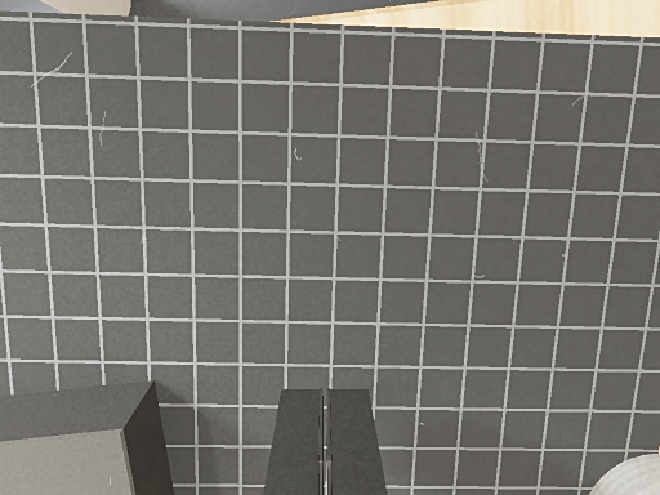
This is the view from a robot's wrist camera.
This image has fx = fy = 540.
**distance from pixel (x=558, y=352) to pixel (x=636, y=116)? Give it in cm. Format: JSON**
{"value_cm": 7.9}

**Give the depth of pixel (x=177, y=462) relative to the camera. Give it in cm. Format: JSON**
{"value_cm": 18.6}

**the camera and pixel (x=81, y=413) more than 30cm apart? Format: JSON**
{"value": false}

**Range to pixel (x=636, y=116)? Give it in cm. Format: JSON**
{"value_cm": 16.7}

